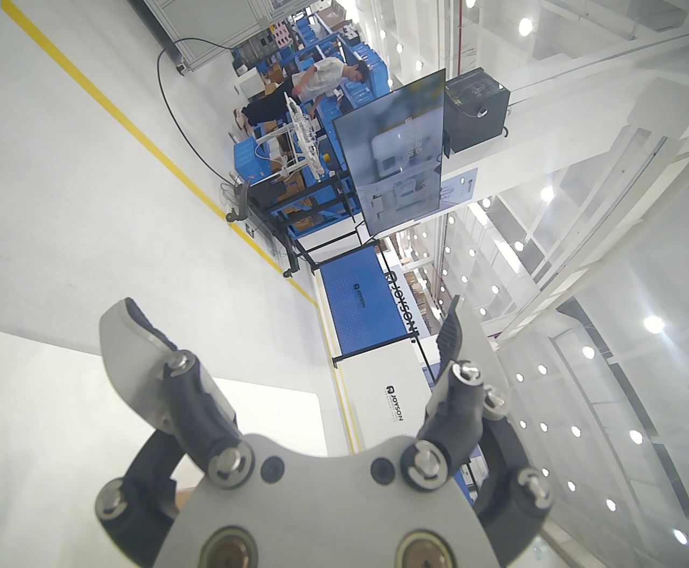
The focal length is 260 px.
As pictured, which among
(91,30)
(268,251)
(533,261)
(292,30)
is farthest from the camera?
(533,261)

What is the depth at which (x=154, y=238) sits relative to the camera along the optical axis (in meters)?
1.25

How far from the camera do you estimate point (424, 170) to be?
7.565ft

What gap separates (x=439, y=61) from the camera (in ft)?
12.88

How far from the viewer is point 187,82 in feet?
7.06

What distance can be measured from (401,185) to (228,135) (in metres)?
1.90

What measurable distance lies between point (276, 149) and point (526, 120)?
3.13 m

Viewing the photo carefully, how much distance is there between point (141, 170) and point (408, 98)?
170.4 cm

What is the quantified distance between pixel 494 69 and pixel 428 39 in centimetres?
122.8

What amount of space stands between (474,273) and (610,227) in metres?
2.99

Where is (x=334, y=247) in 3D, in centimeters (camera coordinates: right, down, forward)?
(6.8, -61.7, 384.4)

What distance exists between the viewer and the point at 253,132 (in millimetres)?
3400

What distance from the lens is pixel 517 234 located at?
4.99 metres

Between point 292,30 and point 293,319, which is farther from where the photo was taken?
point 292,30

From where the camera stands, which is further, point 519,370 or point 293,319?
point 519,370

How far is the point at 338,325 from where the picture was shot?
361.9 centimetres

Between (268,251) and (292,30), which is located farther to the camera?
(292,30)

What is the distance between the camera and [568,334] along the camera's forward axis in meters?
4.56

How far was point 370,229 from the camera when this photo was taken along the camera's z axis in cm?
288.3

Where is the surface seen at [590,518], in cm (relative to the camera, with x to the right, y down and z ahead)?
(502.4, 441.2, 423.1)

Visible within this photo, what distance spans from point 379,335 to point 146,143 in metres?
2.95

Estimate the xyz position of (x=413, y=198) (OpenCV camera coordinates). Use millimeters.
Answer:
(856, -920, 2603)

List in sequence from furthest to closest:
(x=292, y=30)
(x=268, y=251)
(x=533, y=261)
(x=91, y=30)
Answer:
(x=533, y=261) > (x=292, y=30) > (x=268, y=251) > (x=91, y=30)
